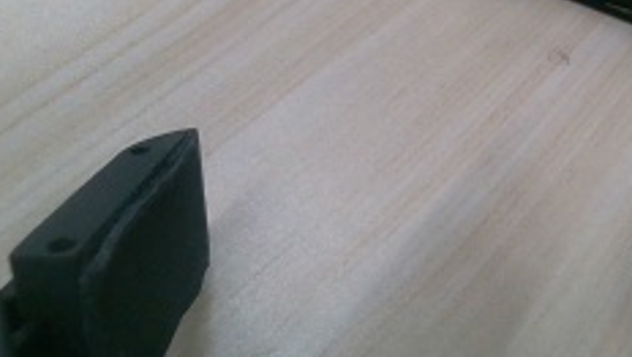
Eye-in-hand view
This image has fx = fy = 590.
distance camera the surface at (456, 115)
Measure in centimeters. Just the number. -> 13.8
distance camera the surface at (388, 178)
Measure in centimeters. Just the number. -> 12.8
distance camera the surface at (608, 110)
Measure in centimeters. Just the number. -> 14.4
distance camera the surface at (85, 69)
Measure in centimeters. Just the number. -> 13.2
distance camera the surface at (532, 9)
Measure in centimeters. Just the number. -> 15.8
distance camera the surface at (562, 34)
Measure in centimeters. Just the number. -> 15.5
